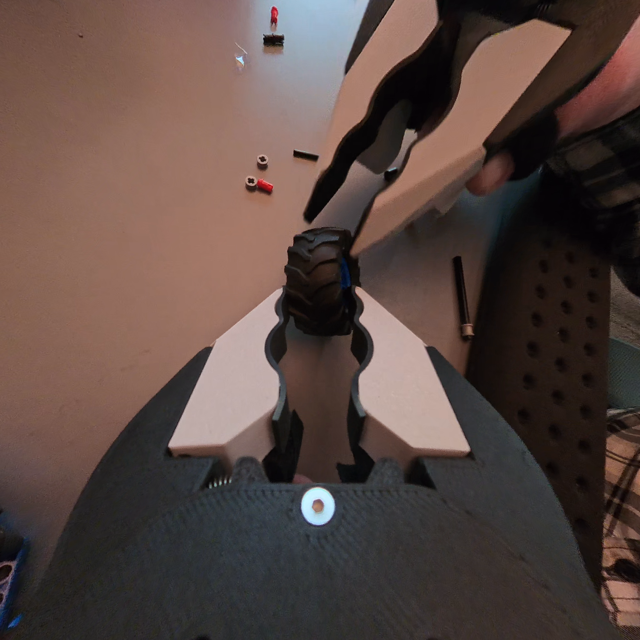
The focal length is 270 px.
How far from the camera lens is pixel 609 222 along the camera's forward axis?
206 mm

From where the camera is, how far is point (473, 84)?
0.101 meters

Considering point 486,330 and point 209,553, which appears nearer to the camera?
point 209,553

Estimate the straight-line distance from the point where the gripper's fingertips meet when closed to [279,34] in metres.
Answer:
0.217

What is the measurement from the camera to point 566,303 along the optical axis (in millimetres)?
191

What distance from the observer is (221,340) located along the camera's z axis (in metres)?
0.096

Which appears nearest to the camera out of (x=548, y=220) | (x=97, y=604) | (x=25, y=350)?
(x=97, y=604)

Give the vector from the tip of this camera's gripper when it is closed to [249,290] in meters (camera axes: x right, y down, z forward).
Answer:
(-0.043, -0.002, 0.010)

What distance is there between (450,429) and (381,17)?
0.541ft

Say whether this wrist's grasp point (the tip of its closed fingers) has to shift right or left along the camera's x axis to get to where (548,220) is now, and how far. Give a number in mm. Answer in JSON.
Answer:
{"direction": "right", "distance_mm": 175}

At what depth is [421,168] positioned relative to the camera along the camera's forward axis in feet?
0.355

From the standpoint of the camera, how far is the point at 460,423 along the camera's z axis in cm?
6.8

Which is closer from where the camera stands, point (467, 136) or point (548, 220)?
point (467, 136)

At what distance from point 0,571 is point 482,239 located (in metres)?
0.319

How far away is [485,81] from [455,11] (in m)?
0.046

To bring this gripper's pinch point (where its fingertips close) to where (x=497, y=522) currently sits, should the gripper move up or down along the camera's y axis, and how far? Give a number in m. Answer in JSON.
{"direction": "down", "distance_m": 0.053}

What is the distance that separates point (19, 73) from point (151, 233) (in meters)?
0.128

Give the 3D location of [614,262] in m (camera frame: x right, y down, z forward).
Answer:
(0.242, -0.047, 0.220)

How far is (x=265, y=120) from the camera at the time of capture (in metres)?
0.194

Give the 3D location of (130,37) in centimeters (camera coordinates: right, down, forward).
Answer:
(-13.0, -19.4, 18.5)

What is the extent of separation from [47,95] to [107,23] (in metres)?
0.073

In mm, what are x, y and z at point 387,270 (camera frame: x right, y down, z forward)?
(47, -34, 187)

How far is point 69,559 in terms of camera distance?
1.81 inches

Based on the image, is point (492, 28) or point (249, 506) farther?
point (492, 28)

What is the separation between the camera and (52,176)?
0.496 ft

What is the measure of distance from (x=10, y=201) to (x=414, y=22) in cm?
21.5

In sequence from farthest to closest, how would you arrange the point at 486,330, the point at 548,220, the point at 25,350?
the point at 548,220 → the point at 486,330 → the point at 25,350
